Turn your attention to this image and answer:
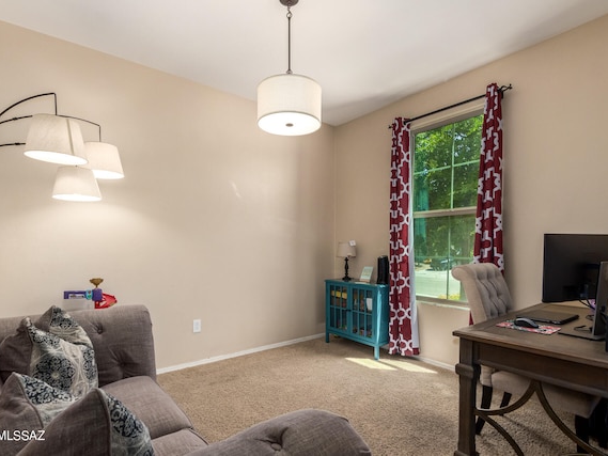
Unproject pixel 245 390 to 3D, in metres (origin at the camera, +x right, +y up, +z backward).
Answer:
(-0.47, -1.28, -2.65)

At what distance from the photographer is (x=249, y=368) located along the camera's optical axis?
10.2 ft

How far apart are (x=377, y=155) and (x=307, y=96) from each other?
2.23 metres

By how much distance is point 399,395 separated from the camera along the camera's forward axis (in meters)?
2.59

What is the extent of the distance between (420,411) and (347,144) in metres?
3.00

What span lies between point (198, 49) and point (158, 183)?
3.85ft

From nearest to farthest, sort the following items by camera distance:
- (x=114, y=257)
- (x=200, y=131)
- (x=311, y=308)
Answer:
(x=114, y=257) < (x=200, y=131) < (x=311, y=308)

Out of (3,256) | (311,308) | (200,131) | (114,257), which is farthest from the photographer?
(311,308)

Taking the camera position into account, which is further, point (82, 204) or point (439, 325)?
point (439, 325)

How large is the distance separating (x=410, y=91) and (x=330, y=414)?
3.43 metres

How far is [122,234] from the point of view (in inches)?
111

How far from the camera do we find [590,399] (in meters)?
1.61

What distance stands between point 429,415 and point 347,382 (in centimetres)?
72

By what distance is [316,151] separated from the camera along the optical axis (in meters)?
4.21

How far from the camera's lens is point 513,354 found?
1587 mm

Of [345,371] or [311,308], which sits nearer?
[345,371]

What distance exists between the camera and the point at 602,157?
2.34 m

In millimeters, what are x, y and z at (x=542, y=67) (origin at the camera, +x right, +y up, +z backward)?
(1829, 1233, -2638)

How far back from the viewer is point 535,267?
2635 mm

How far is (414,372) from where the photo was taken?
3.07m

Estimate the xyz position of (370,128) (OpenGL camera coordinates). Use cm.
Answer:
(77, 116, -396)

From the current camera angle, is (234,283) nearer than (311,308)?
Yes

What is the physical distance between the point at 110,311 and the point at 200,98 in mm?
2268
